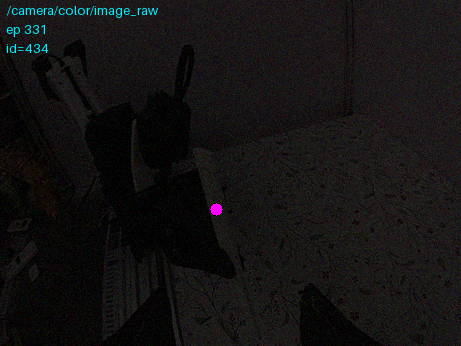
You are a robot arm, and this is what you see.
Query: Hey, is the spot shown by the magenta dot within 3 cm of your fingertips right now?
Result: No.
